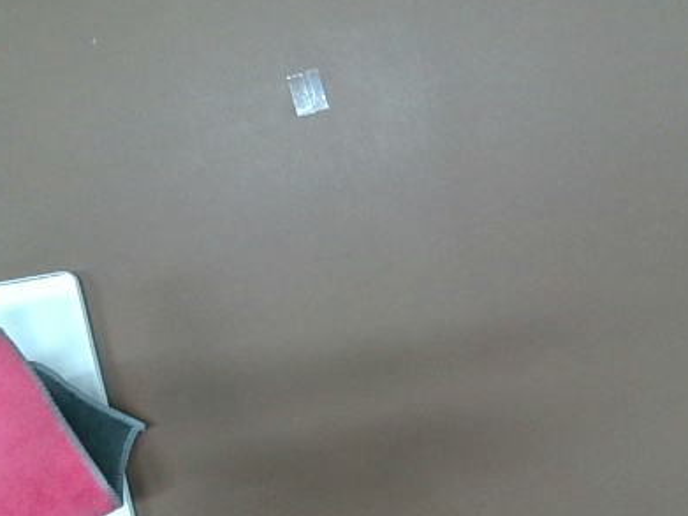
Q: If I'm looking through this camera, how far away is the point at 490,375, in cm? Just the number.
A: 53.4
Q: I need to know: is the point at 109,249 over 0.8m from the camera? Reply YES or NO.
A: NO
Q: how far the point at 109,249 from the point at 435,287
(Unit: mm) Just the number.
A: 253
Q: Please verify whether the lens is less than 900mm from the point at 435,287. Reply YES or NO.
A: YES
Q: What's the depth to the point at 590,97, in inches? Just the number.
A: 20.5
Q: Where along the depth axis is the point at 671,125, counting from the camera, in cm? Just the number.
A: 52.1
